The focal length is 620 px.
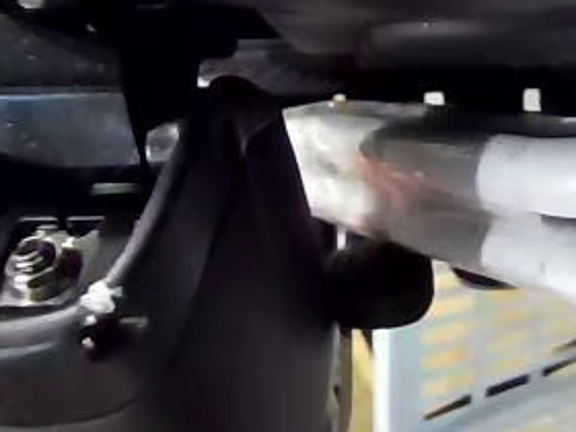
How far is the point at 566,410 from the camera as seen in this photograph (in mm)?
284

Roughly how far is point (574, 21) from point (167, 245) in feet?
0.13

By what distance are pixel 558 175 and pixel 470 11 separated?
0.02 metres

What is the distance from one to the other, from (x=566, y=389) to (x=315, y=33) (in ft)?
0.95

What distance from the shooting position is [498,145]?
0.223 ft

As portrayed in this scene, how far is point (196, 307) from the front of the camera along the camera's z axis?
0.197 ft

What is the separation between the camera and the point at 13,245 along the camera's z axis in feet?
0.21

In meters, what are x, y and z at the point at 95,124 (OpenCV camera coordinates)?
(-0.018, -0.009, 0.061)

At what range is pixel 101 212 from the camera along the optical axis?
2.51 inches

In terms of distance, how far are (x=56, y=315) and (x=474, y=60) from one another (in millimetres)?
45

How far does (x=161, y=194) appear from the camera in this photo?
5.8 centimetres

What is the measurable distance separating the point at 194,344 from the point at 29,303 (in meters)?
0.01

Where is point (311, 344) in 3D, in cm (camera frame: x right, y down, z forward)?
(0.3, 1.7, 8.3)

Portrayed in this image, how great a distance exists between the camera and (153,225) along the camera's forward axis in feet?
0.18

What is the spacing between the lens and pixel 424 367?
303mm

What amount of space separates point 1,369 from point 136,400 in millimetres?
11

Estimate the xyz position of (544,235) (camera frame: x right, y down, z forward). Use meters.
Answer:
(0.029, 0.002, 0.069)

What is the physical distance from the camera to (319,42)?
59mm
